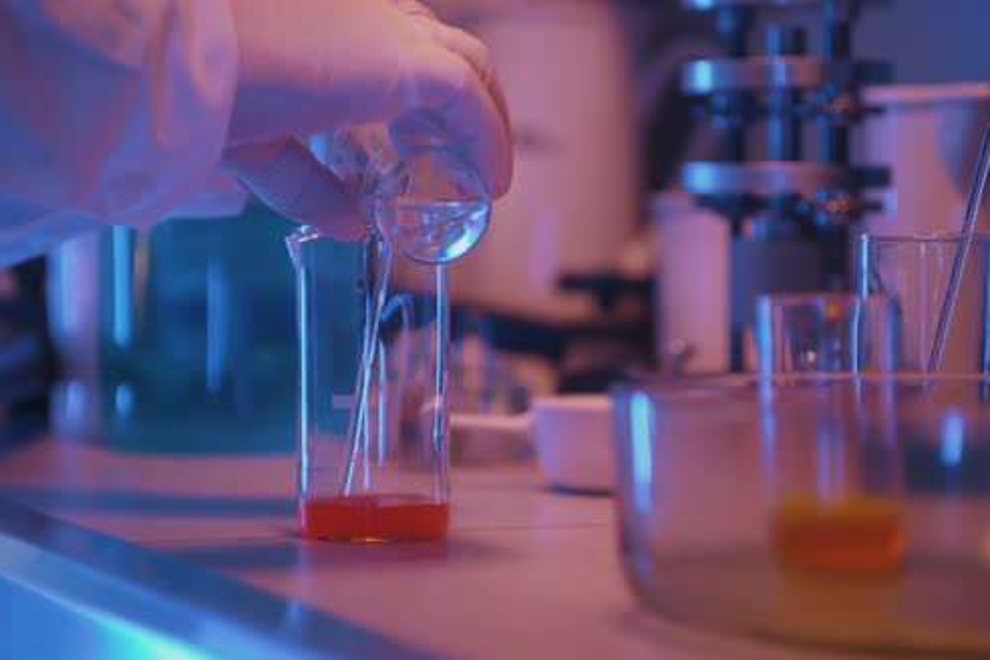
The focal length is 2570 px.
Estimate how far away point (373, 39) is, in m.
0.946
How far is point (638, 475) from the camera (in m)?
0.746
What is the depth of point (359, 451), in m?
0.969
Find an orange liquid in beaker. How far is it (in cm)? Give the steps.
Pixel: (375, 518)
Opposite edges: (298, 516), (447, 518)
Size in the image = √((447 − 298)² + (518 − 516)²) = 149 px
True size ≈ 5.5 cm
Distance from the camera = focal length × true size / size in the image = 2570 × 5.5 / 149 = 94.9 cm
